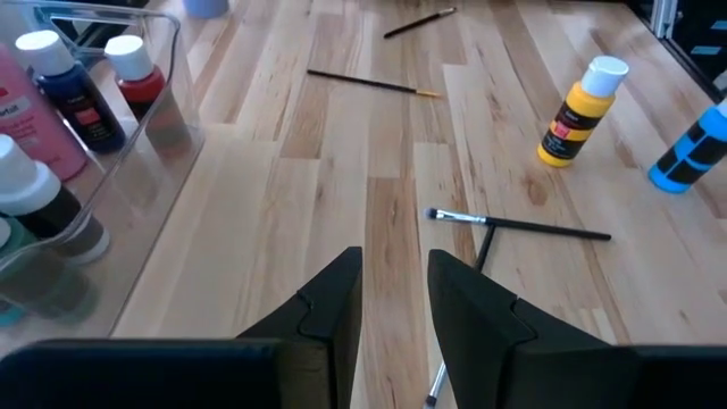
Suppose the white cap near (604, 75) is to be moved into the blue bottle near (66, 84)'s column of the photo. Is the needed shift toward the right? no
To switch this shot from landscape to portrait, suppose you rotate it a quarter turn to the right, clockwise. Would the blue bottle near (66, 84) then sit above or below the small yellow bottle near (588, 100)? above
